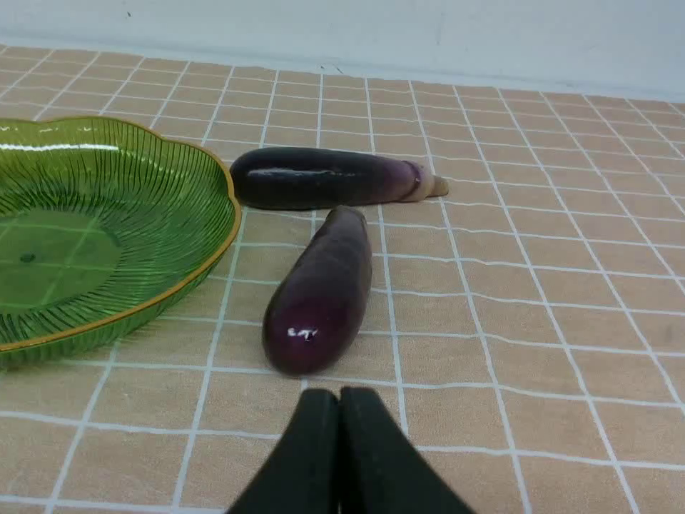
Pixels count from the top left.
[request] how far pixel (x=272, y=368) from the green plate at (x=62, y=343)
[reply] 9 cm
[request] Of the two, the green plate at (x=62, y=343) and pixel (x=372, y=213), which one is farther back?
[reply] pixel (x=372, y=213)
[request] Based on this photo, what's the distance between pixel (x=235, y=223) and pixel (x=392, y=459)?
[reply] 25 cm
[request] From this vantage point, how far off is pixel (x=526, y=469)?
[reply] 26 cm
[request] Estimate the distance from the camera to pixel (x=235, y=223).
[reply] 33 cm
[request] Does pixel (x=68, y=375) appear closer to the camera than pixel (x=392, y=459) in this picture?
[reply] no
